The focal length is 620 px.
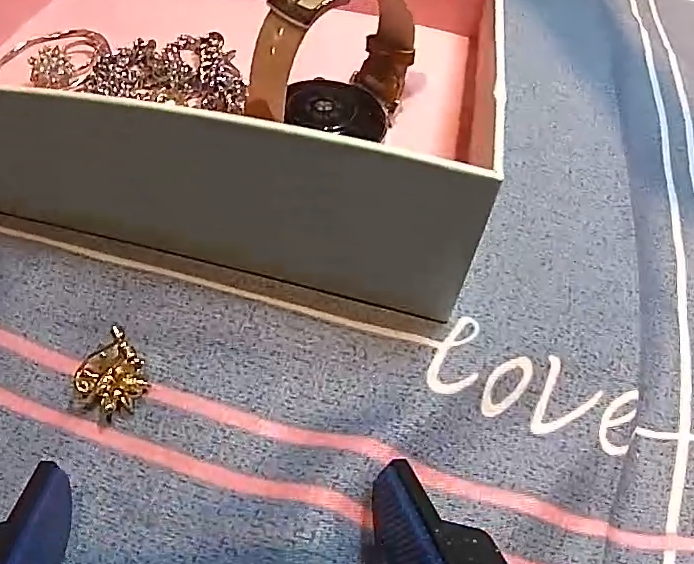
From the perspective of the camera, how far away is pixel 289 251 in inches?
5.77

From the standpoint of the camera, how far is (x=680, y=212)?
0.20 meters

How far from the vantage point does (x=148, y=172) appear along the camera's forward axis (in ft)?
0.45

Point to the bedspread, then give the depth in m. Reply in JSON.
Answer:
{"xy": [521, 517], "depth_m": 0.129}

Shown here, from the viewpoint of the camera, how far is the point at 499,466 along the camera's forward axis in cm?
13.4

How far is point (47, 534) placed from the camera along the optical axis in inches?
3.58

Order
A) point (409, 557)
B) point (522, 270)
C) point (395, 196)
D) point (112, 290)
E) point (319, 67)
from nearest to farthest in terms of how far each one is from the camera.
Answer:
point (409, 557)
point (395, 196)
point (112, 290)
point (522, 270)
point (319, 67)

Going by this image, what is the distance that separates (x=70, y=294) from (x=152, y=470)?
0.175 feet

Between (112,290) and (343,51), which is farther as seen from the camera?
(343,51)

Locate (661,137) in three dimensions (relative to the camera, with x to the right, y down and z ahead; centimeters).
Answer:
(13.4, -6.0, 22.9)

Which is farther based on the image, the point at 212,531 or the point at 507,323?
the point at 507,323

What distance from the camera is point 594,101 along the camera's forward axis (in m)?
0.23

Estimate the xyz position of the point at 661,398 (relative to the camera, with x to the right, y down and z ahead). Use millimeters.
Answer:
(91, 31, 157)

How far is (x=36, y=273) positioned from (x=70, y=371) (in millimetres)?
32

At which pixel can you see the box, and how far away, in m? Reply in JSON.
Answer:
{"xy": [181, 185], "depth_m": 0.137}

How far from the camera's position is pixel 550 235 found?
0.18 metres

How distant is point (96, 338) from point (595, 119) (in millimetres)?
193

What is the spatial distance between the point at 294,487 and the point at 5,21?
22.5 cm

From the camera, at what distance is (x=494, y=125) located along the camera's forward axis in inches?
5.11
